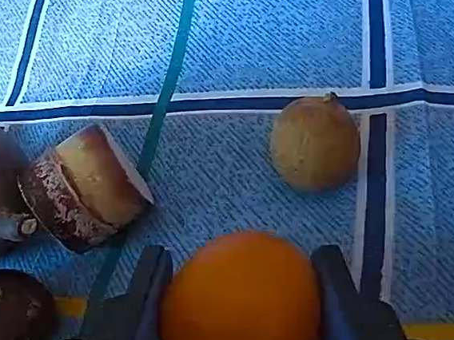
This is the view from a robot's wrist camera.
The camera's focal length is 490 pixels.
Operator: If I drag the loose brown fruit at pixel (315, 144) straight away from the larger orange at pixel (241, 313), which way does it move in the image, left or right?
Robot: right
Operator: If a sheet slid horizontally across the camera's lens and covered the loose brown fruit at pixel (315, 144) before the larger orange at pixel (241, 313), which side did it come in from, left or right?
Robot: right
Operator: If this image loads line by line from the bottom up, which of the larger orange at pixel (241, 313) or the loose brown fruit at pixel (315, 144) appears on screen first?
Robot: the larger orange
